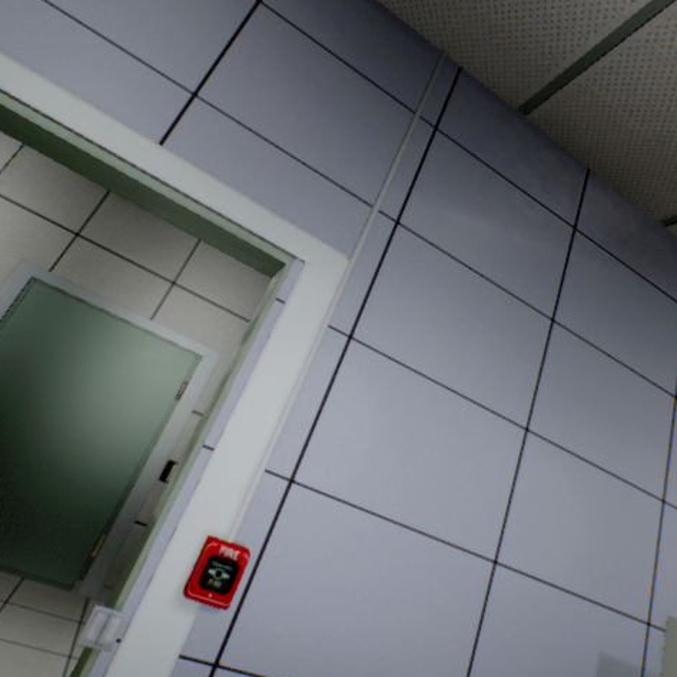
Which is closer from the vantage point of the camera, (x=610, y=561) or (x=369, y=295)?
(x=369, y=295)

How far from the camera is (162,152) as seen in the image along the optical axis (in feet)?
4.57

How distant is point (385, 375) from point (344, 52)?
1.26m

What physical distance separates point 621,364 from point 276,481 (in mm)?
1630

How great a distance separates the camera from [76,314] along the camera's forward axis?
412 cm

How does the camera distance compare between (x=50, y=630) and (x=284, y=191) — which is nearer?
(x=284, y=191)

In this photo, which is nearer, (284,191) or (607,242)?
(284,191)

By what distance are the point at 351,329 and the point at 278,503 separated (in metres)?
0.58

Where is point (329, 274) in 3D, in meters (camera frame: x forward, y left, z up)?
(1.55, 0.03, 0.22)

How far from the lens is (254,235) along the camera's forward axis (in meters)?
1.49

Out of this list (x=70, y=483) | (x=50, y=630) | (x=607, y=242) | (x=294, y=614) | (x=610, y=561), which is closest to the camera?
(x=294, y=614)

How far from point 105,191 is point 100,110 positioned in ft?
11.3

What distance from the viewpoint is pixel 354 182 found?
5.41 ft

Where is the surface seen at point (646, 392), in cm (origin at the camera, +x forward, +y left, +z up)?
(208, -142, -24)

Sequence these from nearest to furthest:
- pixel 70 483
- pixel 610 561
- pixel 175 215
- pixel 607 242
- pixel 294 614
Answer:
pixel 294 614
pixel 175 215
pixel 610 561
pixel 607 242
pixel 70 483

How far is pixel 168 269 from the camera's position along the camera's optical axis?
14.6ft

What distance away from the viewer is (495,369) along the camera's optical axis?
177 centimetres

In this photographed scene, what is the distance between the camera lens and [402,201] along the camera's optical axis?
172 centimetres

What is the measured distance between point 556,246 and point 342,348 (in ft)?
3.77

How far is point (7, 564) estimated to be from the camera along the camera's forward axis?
12.3ft

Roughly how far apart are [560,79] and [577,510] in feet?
5.79

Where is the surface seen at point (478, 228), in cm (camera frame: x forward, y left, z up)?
(184, -58, 46)

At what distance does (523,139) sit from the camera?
6.60 feet
